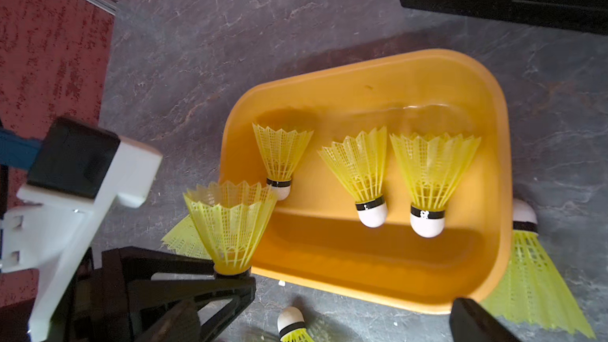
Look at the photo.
Query: After mirroring the image left-to-right, on which side of the gripper, left or right, would the neon yellow-green plastic shuttlecock seen at 229,210 sit?
[A] left
[B] right
Result: [B] right
Query: Does a rightward nudge carry the orange-yellow plastic storage box seen at 424,92 toward the centre or away from the centre of the image?
[A] away from the centre
[B] toward the centre
Result: [A] away from the centre
